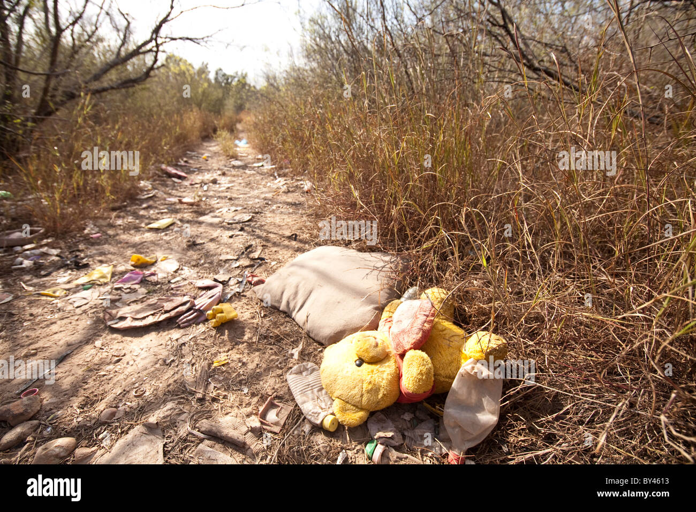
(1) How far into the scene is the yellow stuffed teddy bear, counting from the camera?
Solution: About 88.0 centimeters.
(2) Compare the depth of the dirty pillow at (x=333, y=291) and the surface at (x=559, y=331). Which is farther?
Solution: The dirty pillow at (x=333, y=291).
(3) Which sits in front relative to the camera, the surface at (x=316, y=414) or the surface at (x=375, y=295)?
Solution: The surface at (x=316, y=414), by the look of it.
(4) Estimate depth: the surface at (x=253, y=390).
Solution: Approximately 94.6 centimeters.
